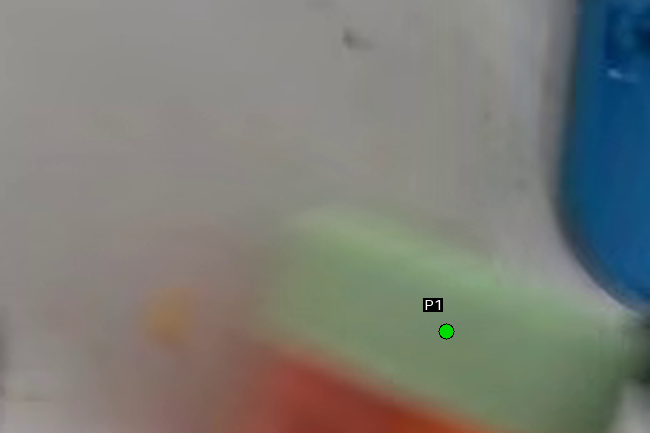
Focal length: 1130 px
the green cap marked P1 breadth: 0.015 meters
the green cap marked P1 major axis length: 0.035 meters
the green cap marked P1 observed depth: 0.101 meters
